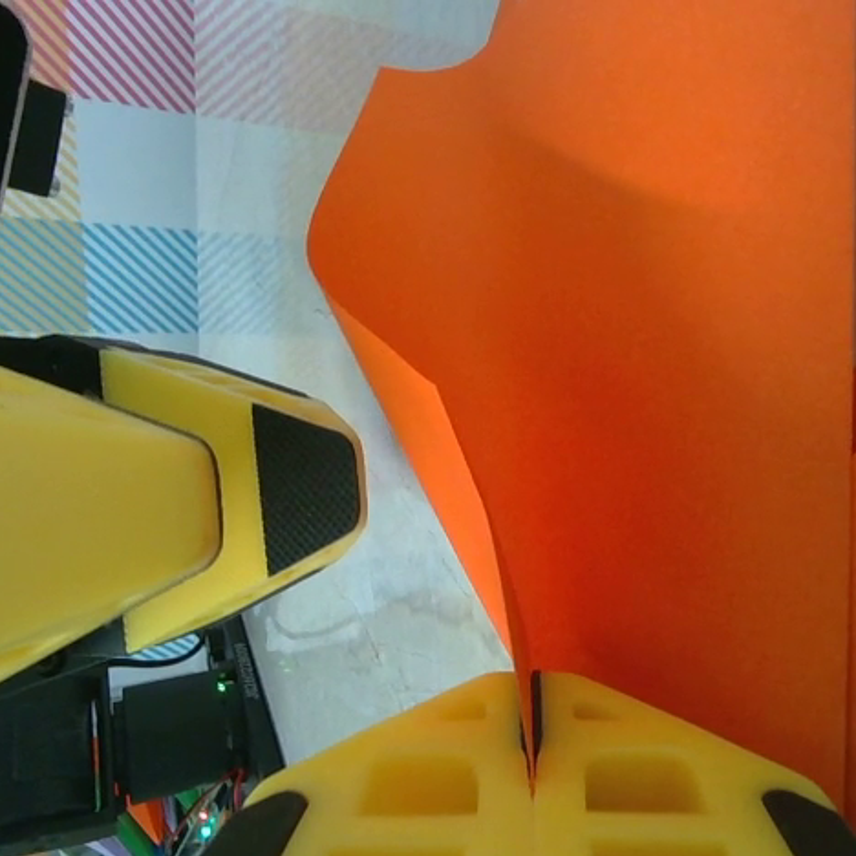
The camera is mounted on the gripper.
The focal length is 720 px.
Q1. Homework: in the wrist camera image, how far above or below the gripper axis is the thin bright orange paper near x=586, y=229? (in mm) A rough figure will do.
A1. 55 millimeters up

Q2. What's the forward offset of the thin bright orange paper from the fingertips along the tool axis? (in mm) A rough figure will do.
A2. 35 millimeters

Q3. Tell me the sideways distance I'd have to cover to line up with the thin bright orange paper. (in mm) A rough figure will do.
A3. 7 millimeters to the right

